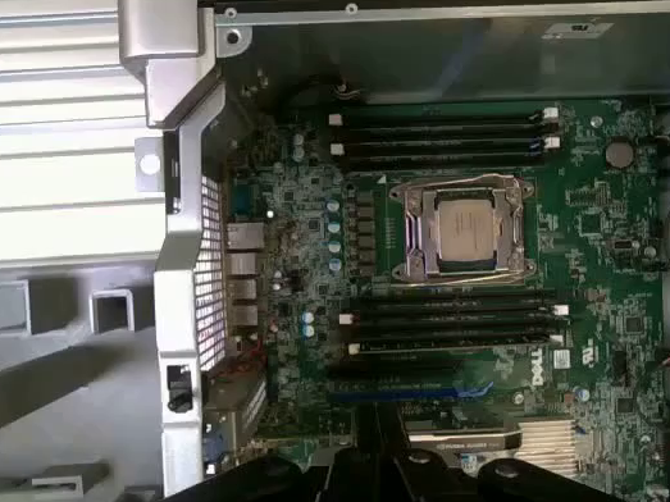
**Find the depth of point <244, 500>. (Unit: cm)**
About 8.8 centimetres.

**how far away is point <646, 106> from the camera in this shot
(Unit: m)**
I'd say 0.357 metres.

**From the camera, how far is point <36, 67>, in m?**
0.384 metres or so.

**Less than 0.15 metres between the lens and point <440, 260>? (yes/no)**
no

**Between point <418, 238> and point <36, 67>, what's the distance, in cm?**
I get 31.5 centimetres.

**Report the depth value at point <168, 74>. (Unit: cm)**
It's about 21.6 centimetres away.

